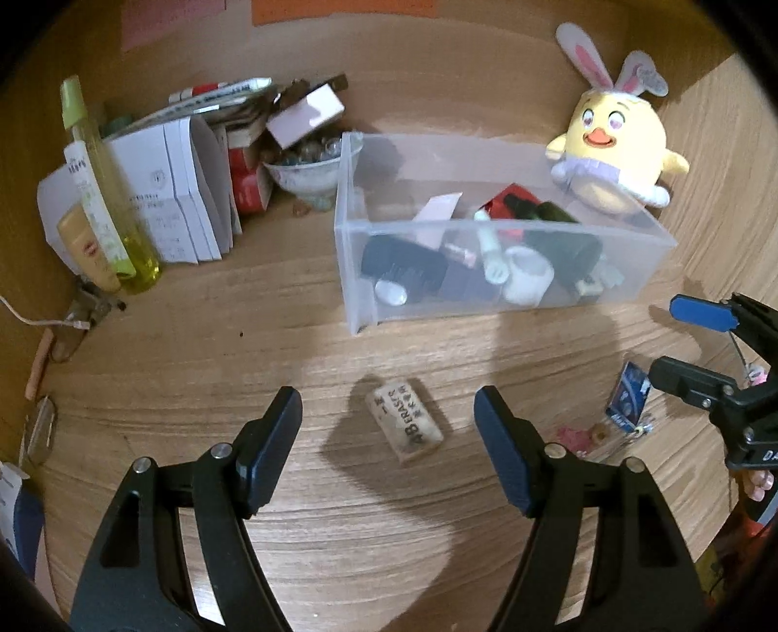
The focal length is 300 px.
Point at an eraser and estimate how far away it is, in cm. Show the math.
Position in the image: (412, 433)
Edge pixels: (383, 432), (424, 406)
Size in the image = √((424 − 383)² + (432 − 406)²) = 49 px
Physical size ≈ 2.4 cm
Distance from the camera = focal length × physical size / size in the image = 300 × 2.4 / 49 = 14.7 cm
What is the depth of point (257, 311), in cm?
19.8
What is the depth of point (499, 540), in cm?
10.4
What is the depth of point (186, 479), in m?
0.06
